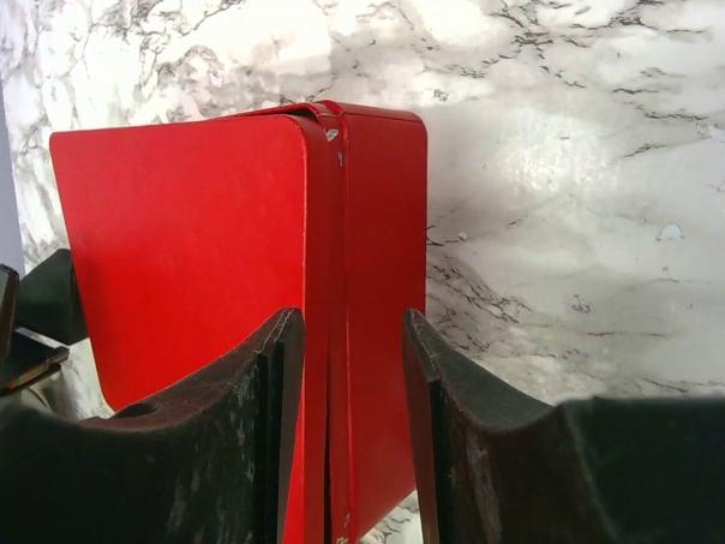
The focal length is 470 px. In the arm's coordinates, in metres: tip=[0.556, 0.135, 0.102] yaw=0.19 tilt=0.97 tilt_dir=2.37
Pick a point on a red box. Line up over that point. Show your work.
Red box: pixel (211, 225)
Where the gripper would land: (475, 283)
Gap right in the picture ≈ -0.085 m
Gap up in the picture ≈ 0.029 m
Picture right, in the arm's axes = (cos(yaw), sin(yaw)) = (cos(0.19), sin(0.19)) = (0.982, 0.189)
Picture up, in the arm's axes = (-sin(yaw), cos(yaw)) = (-0.189, 0.982)
Move = gap right * picture right + gap up * picture up = -0.085 * (0.982, 0.189) + 0.029 * (-0.189, 0.982) = (-0.089, 0.012) m
New position = tip + move = (0.556, 0.135) + (-0.089, 0.012) = (0.467, 0.147) m
Length of the move = sqrt((-0.089)^2 + 0.012^2) = 0.090 m
Lined up already (within 0.02 m)? 0.090 >= 0.02, so no
